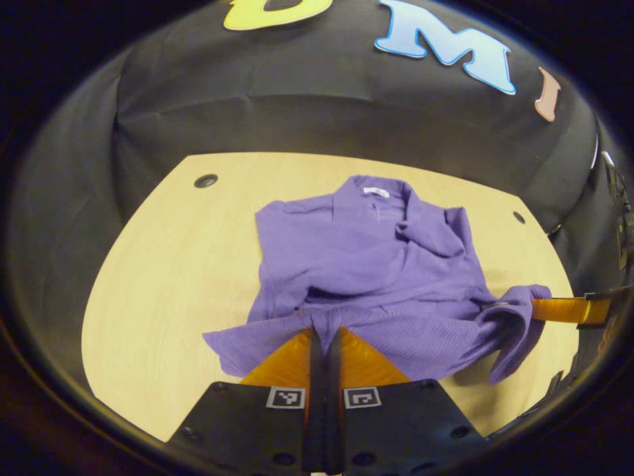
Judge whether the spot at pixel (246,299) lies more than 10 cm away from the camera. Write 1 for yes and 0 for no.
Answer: 1
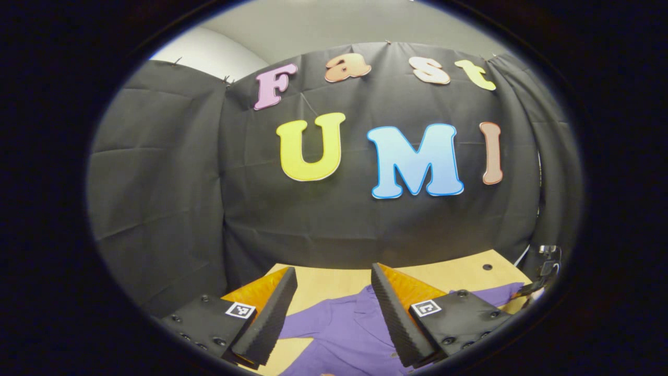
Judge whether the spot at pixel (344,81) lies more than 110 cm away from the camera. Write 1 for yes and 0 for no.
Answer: 0
